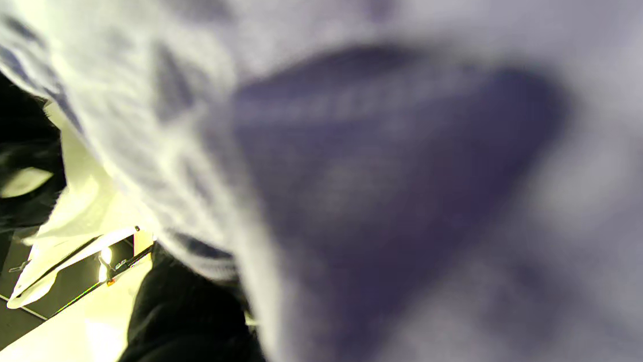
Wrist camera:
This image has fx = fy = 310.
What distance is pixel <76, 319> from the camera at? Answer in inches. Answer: It's 31.5 in away.
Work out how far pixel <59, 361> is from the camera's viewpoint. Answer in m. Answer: Approximately 0.750 m.
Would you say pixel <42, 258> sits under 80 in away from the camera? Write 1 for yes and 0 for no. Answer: 1
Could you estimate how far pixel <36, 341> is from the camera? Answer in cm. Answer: Around 79.3 cm.
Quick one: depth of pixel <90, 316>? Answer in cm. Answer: Pixel <90, 316> sits about 79.9 cm away.
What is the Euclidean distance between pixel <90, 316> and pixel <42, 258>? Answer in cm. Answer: It comes to 80.3 cm.
